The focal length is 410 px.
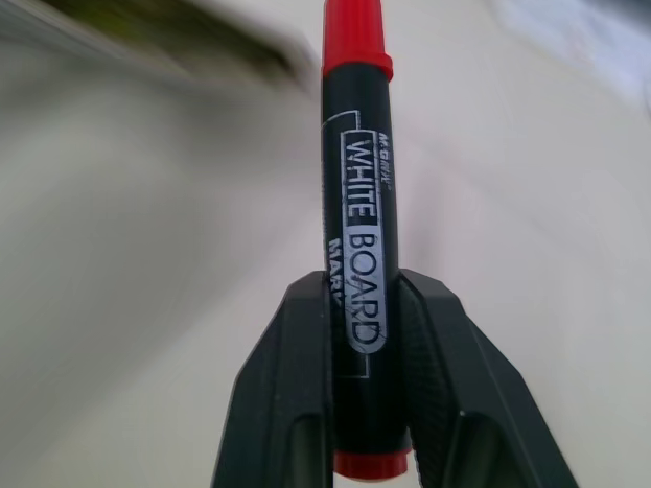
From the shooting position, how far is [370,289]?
8.2cm

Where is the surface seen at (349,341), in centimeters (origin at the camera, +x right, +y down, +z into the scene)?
(0.5, 1.9, 8.0)

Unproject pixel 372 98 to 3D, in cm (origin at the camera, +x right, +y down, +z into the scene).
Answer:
(1.1, -3.3, 9.3)

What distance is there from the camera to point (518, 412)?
0.193ft

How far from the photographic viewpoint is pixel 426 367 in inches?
2.63

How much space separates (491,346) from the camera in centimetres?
6.8

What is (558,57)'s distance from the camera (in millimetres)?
417

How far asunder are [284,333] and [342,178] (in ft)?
0.122

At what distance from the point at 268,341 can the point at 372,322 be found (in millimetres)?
22

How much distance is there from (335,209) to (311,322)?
0.091 feet

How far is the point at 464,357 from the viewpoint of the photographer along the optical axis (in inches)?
2.49

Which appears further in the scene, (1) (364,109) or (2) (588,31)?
(2) (588,31)

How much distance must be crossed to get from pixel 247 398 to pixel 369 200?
46 millimetres

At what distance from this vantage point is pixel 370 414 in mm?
77

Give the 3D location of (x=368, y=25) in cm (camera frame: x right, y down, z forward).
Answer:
(1.0, -5.2, 9.8)

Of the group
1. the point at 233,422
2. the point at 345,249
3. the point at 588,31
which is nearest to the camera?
the point at 233,422

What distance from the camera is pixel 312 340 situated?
2.60 inches

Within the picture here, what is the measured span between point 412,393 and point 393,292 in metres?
0.020

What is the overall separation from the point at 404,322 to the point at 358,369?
0.013 metres

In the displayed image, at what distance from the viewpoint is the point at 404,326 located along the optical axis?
0.080 meters

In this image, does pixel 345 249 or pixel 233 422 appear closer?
pixel 233 422

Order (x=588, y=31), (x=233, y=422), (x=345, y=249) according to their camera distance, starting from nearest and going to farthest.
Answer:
(x=233, y=422) < (x=345, y=249) < (x=588, y=31)

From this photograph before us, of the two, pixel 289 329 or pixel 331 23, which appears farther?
pixel 331 23
